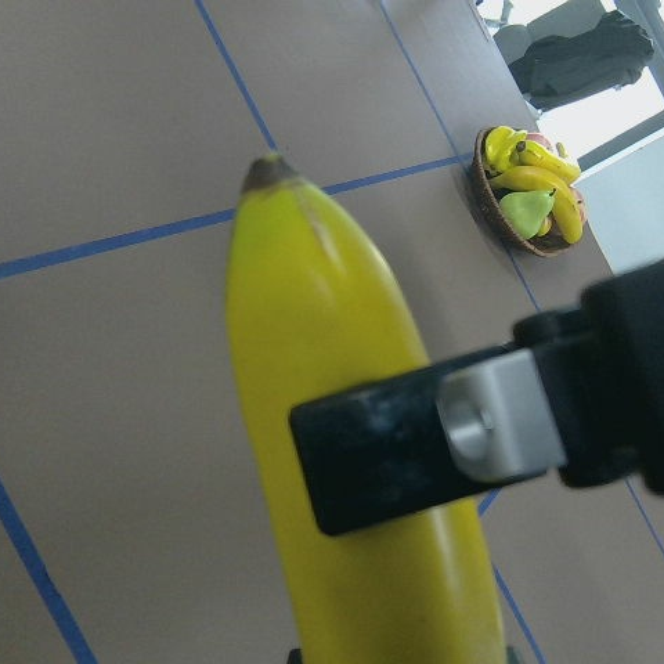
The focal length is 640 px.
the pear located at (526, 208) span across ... 2.6 inches
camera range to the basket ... 41.5 inches
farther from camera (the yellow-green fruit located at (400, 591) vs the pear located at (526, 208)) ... the pear
